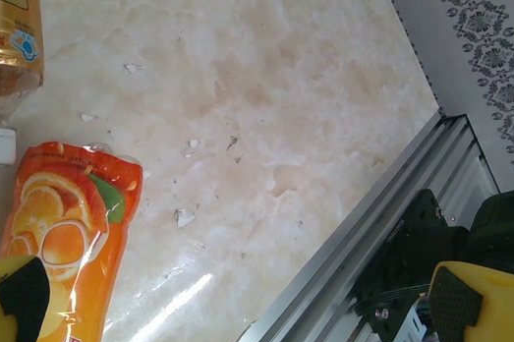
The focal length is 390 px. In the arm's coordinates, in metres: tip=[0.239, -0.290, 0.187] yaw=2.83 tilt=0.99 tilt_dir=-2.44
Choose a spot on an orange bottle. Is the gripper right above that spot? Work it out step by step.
Orange bottle: pixel (65, 242)
Where the gripper would land: (86, 272)
Error right in the picture ≈ -0.011 m
Error up in the picture ≈ 0.013 m
Picture right, in the arm's axes = (cos(yaw), sin(yaw)) = (cos(2.83), sin(2.83)) = (-0.952, 0.307)
Picture up, in the arm's axes = (-sin(yaw), cos(yaw)) = (-0.307, -0.952)
Move = error right · picture right + error up · picture up = -0.011 · (-0.952, 0.307) + 0.013 · (-0.307, -0.952) = (0.006, -0.016) m
Target = tip + move = (0.239, -0.290) + (0.006, -0.016) = (0.245, -0.306) m
Length of the move = √(0.006² + (-0.016)²) = 0.017 m
Lined up (within 0.02 m)? 0.017 < 0.02, so yes
